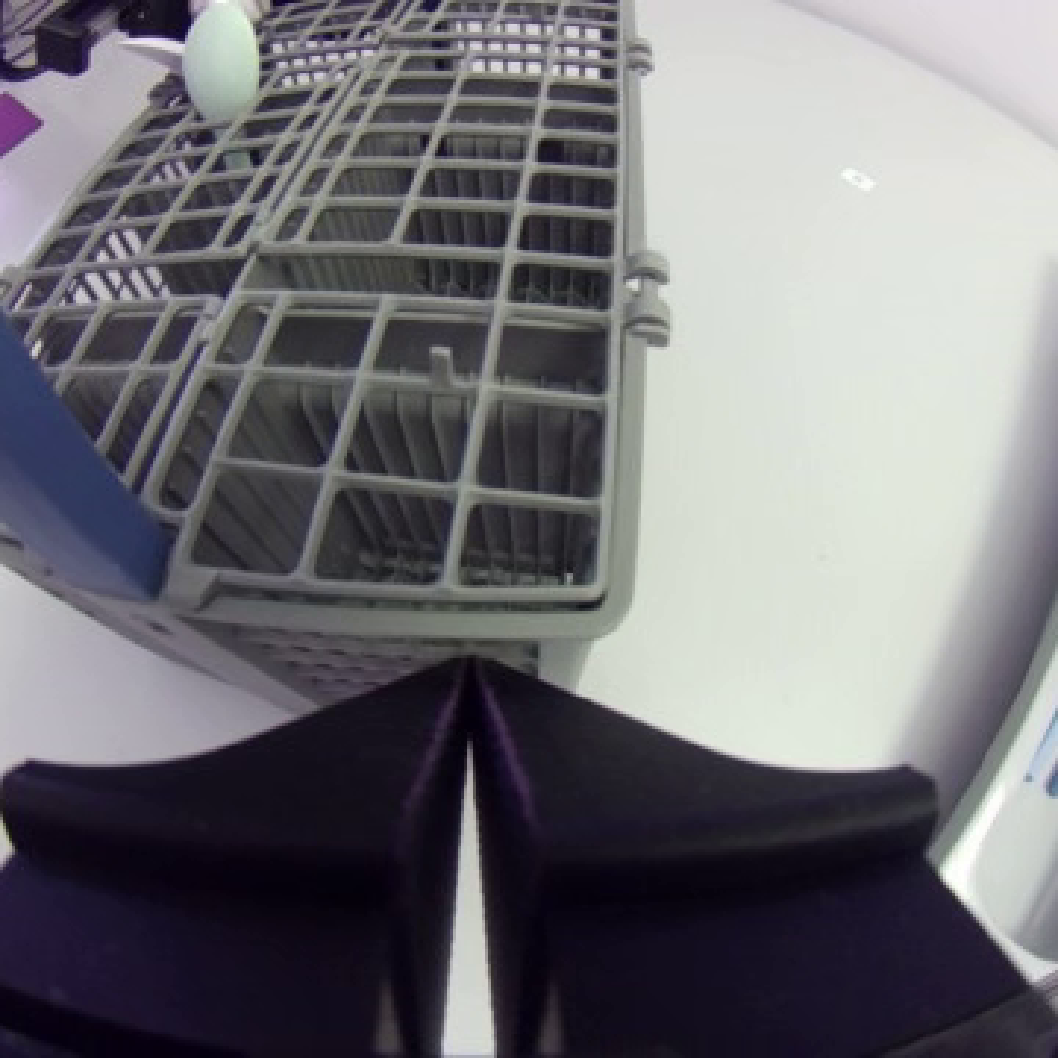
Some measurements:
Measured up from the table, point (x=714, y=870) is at fifteen centimetres.
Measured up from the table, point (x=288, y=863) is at sixteen centimetres.
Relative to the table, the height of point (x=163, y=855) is sixteen centimetres.
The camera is twenty centimetres above the table.
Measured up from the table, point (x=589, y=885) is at fifteen centimetres.
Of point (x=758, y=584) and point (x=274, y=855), point (x=758, y=584) is lower.
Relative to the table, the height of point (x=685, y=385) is zero centimetres.
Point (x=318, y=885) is fifteen centimetres above the table.
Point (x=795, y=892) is fifteen centimetres above the table.
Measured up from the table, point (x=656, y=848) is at fifteen centimetres.
